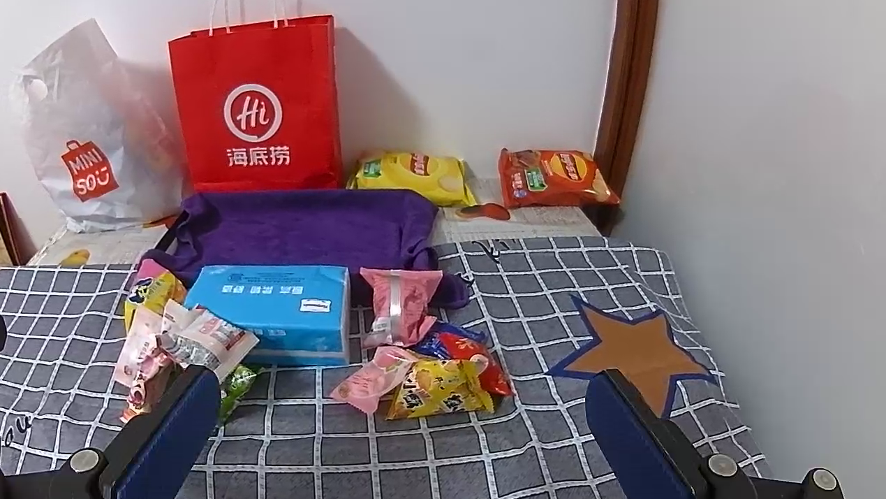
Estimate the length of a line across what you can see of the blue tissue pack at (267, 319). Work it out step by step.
Physical span ≈ 9.4 cm
Endpoints: (267, 265), (267, 365)
Span in pixels = 365 - 265 = 100 px
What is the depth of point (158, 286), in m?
0.372
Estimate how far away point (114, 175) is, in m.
0.525
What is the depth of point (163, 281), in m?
0.377
